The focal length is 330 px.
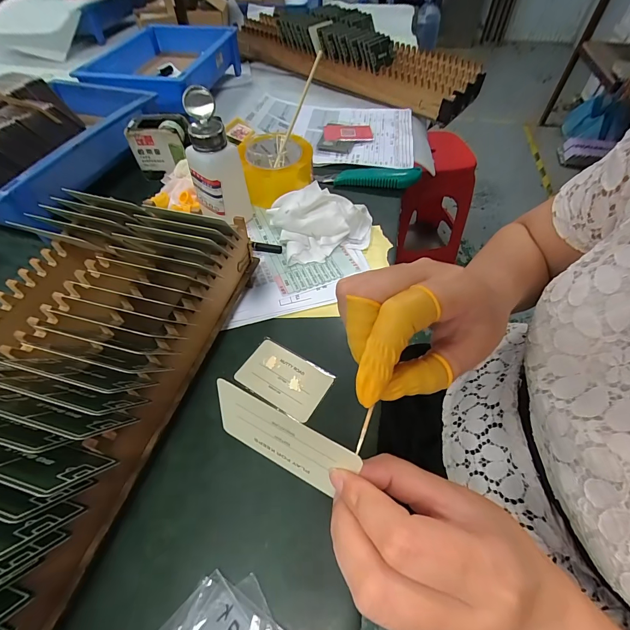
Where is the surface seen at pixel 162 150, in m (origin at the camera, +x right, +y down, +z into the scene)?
(-0.222, -0.238, 0.485)

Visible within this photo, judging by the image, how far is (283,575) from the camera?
23.4cm

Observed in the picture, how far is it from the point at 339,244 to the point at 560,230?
0.231 metres

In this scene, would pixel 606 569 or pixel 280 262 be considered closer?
pixel 606 569

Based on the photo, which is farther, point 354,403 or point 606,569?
point 354,403

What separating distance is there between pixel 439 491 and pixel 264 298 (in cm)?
26.8

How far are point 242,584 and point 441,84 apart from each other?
0.783 meters

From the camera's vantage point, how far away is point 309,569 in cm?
23.6

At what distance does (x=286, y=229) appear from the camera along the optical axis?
0.420 meters

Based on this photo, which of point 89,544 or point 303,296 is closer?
point 89,544

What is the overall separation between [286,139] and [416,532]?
0.485m

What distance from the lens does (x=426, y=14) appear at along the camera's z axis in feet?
7.077

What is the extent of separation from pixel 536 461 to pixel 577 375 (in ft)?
0.383

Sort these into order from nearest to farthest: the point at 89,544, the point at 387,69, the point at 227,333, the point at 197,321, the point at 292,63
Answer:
the point at 89,544 → the point at 197,321 → the point at 227,333 → the point at 387,69 → the point at 292,63

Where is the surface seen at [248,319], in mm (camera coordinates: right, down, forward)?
(-72, 5, 364)

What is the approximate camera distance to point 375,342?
0.161 meters

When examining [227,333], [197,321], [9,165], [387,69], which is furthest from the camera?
[387,69]

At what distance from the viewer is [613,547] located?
18.8cm

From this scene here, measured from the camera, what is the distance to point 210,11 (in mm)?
799

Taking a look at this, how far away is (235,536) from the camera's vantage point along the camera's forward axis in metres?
0.249

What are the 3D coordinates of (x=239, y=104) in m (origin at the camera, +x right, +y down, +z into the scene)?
(-0.170, -0.475, 0.752)

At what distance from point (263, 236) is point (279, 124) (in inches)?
10.57

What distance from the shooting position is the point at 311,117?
0.641 m
